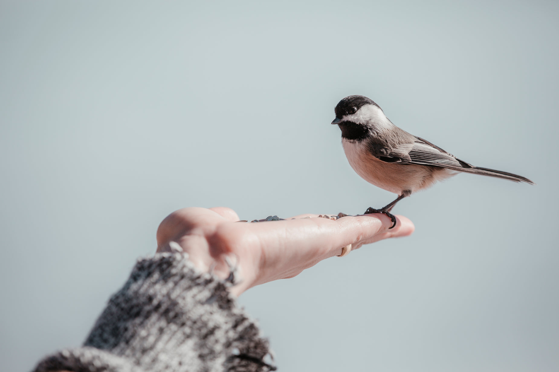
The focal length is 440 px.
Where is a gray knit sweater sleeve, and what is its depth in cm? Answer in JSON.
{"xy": [167, 326], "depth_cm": 25.2}
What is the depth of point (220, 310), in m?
0.26
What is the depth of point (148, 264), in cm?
27.1
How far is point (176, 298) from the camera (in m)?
0.26
